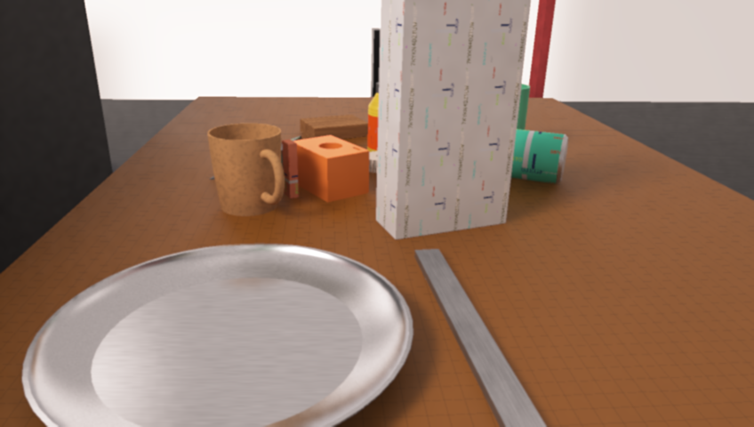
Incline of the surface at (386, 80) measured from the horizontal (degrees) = 90
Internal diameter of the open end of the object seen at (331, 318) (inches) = 10
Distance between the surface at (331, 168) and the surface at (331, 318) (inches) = 11
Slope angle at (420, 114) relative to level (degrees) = 90
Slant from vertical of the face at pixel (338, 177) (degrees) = 0
